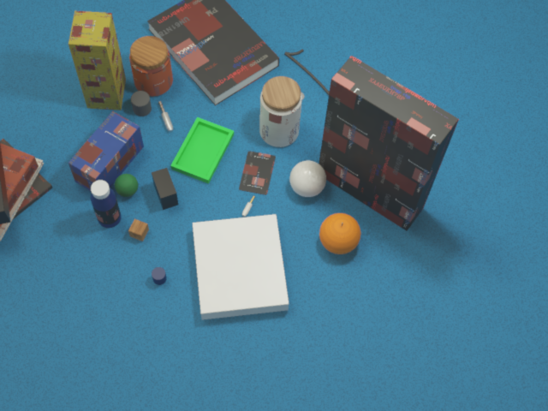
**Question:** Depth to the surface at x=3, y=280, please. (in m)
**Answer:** 1.53

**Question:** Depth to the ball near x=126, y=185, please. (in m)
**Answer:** 1.58

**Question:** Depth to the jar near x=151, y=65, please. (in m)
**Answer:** 1.63

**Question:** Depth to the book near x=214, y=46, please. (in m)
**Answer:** 1.74

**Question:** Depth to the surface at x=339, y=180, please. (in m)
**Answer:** 1.61

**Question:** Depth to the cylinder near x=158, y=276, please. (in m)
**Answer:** 1.52

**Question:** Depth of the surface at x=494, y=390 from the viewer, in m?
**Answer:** 1.47

